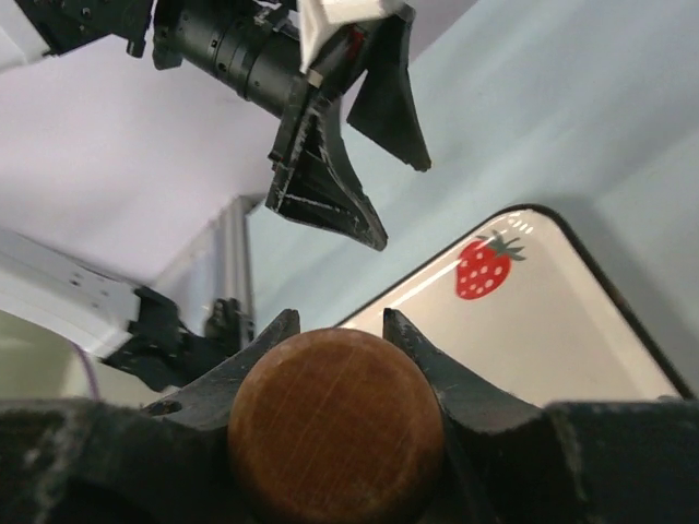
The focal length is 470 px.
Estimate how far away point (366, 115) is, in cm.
37.0
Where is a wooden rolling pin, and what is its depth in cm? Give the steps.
Pixel: (334, 431)
Edges: (229, 426), (441, 426)
Apparent span = 441 - 229 = 212 px
Real span: about 3.8 cm
Distance = focal length * real span / apparent span = 470 * 3.8 / 212 = 8.4 cm
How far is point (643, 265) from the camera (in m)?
0.30
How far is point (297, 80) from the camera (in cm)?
27.6
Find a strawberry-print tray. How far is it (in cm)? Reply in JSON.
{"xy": [508, 300], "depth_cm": 35.6}
